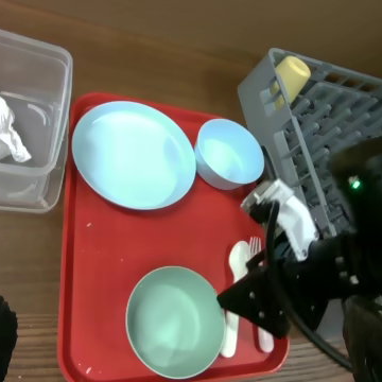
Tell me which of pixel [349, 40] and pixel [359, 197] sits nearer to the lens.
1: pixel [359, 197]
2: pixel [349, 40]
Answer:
1
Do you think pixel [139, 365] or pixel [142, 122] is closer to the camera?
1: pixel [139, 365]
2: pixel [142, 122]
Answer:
1
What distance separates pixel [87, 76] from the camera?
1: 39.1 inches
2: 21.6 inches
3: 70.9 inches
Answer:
2
